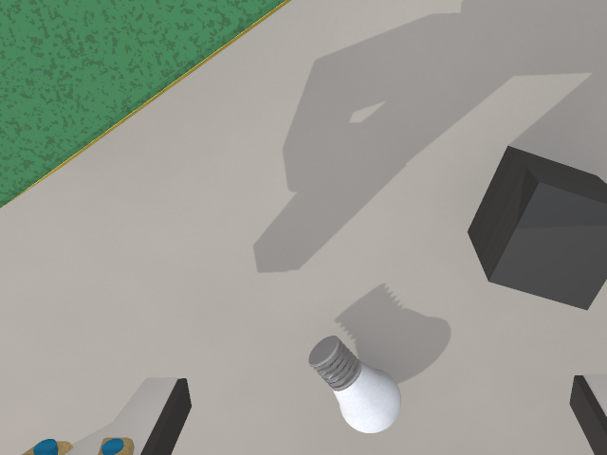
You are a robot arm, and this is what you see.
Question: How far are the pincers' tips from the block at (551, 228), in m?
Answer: 0.063

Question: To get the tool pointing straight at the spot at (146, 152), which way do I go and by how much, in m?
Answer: 0.063 to the left; 0.061 up

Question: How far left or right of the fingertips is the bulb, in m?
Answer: 0.007 to the left

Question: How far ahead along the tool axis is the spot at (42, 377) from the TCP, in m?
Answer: 0.025

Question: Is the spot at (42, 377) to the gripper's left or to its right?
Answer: left

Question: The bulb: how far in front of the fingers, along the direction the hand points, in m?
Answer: 0.011

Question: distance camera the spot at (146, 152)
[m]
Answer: 0.143

